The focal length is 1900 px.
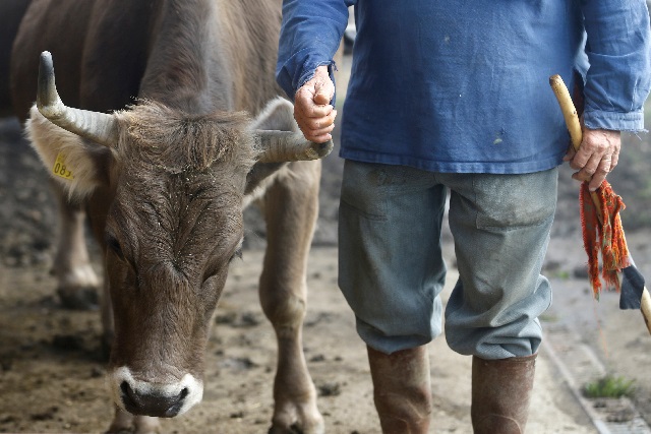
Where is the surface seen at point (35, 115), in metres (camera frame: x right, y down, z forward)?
(-1.05, -0.37, 6.86)

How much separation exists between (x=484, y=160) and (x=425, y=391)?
127 centimetres

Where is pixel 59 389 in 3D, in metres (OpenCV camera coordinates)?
(-1.34, 0.87, 9.56)

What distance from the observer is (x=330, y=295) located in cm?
1236

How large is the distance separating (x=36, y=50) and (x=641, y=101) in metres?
4.75

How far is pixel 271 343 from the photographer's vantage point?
10.8 metres

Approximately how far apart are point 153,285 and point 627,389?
3321 millimetres

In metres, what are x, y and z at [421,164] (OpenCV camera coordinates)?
(0.31, -0.17, 6.15)

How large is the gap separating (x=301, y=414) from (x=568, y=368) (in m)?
1.76

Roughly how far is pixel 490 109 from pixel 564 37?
0.35 meters

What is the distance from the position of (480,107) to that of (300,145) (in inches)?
32.0

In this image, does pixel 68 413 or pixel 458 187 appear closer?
pixel 458 187

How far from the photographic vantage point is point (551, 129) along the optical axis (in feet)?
20.0

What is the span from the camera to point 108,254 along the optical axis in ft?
22.3

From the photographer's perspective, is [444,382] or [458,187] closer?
[458,187]

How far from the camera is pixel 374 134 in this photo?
6406mm

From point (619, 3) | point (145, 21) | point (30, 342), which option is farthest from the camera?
point (30, 342)

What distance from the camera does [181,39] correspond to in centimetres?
755

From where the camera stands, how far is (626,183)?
16.3 meters

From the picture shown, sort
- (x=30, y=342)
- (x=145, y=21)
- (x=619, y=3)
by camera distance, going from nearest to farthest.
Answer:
(x=619, y=3) → (x=145, y=21) → (x=30, y=342)

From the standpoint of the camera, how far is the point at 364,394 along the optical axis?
30.3 ft

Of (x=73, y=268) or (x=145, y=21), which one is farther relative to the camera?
(x=73, y=268)

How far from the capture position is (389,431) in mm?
6976
